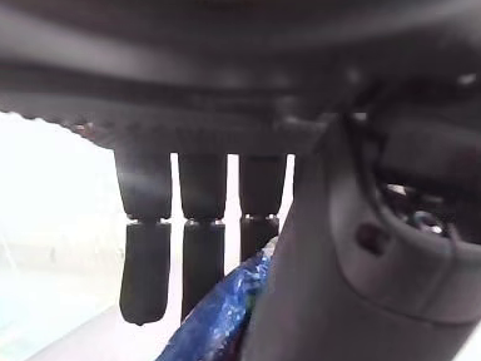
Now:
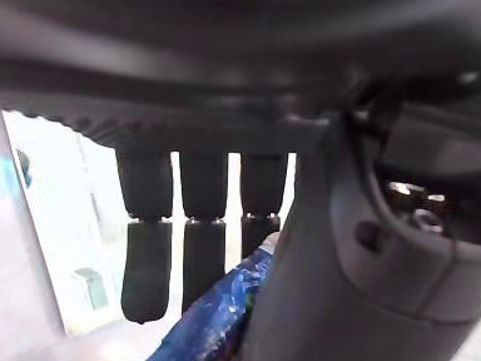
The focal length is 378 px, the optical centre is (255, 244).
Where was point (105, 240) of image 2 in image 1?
moved
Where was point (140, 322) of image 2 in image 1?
on the gripper
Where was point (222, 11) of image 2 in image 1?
on the gripper
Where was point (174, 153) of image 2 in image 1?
on the gripper
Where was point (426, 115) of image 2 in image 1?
on the gripper
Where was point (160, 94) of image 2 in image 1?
on the gripper
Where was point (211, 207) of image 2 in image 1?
on the gripper
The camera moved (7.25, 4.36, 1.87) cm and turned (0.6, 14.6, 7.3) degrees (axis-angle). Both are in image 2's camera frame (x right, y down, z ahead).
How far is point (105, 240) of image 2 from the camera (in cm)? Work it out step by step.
In image 1: it moved, so can't triangulate
Depth ≈ 5.4 cm
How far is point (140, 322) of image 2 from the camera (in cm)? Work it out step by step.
In image 1: it moves with the camera, so can't triangulate
Depth ≈ 6.4 cm
